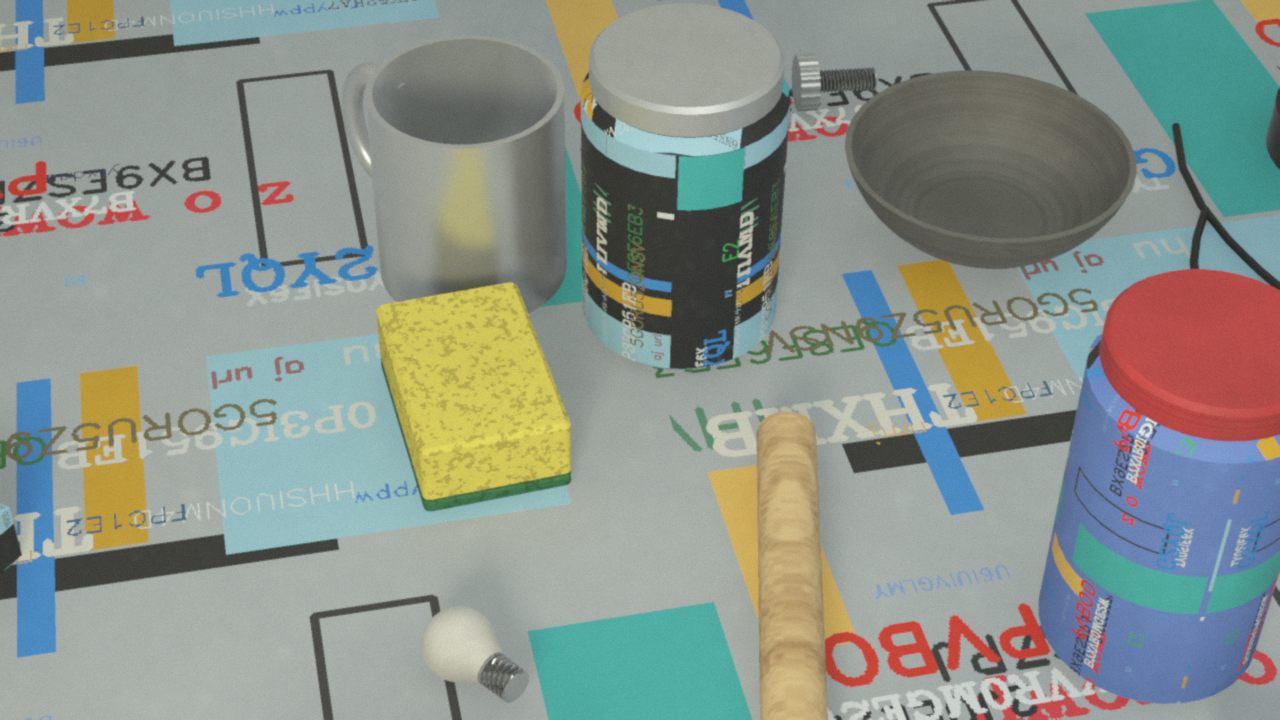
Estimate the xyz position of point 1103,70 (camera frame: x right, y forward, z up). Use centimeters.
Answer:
(24.4, 112.9, 15.3)

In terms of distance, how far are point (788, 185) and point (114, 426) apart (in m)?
0.35

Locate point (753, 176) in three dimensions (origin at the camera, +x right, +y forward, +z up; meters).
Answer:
(0.047, 0.883, 0.076)

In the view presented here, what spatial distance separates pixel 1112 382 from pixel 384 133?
343 mm

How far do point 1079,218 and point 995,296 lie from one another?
63 millimetres

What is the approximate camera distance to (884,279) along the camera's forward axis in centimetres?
99.8

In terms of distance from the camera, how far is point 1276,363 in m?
0.73

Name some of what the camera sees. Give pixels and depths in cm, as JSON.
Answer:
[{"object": "bolt", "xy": [824, 81], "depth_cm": 108.9}, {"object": "bulb", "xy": [470, 653], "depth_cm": 79.6}]

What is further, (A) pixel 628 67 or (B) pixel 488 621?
(A) pixel 628 67

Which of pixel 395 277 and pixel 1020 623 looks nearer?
pixel 1020 623

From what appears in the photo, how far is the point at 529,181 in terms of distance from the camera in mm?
928

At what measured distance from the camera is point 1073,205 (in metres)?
1.02

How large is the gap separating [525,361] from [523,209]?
76mm

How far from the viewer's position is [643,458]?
35.70 inches

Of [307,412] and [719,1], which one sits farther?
[719,1]

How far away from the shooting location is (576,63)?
112.8cm

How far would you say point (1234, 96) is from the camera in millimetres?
1113

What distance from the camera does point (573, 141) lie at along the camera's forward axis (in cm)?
107.6
